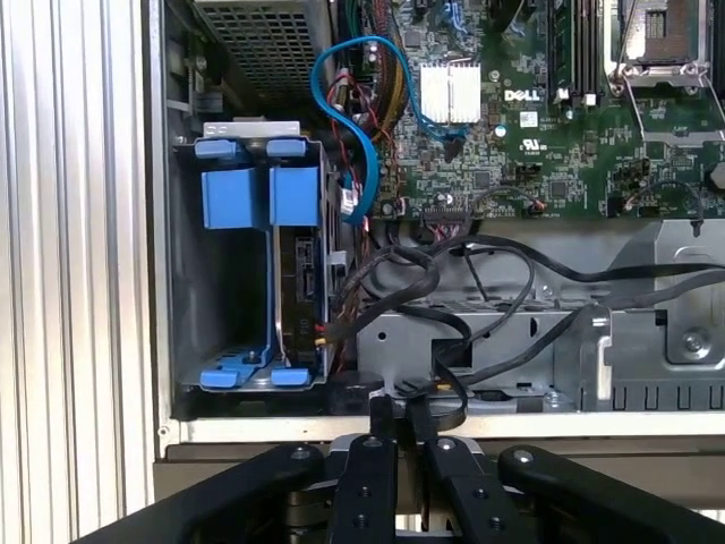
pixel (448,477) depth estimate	9.2 centimeters
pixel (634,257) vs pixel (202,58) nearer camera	Pixel (202,58)
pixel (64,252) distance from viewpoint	36.0 centimeters
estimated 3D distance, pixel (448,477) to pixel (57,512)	39.7 centimeters
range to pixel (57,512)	35.4 centimeters
